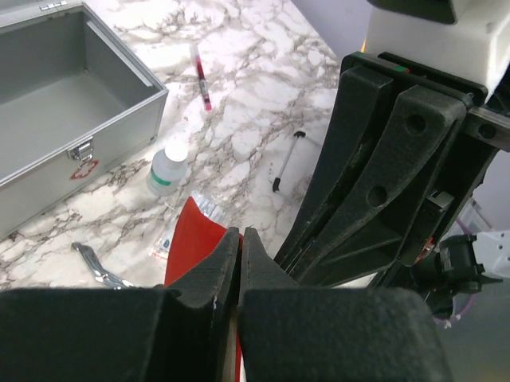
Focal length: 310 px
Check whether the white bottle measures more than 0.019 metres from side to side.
Yes
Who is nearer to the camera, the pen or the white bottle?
The white bottle
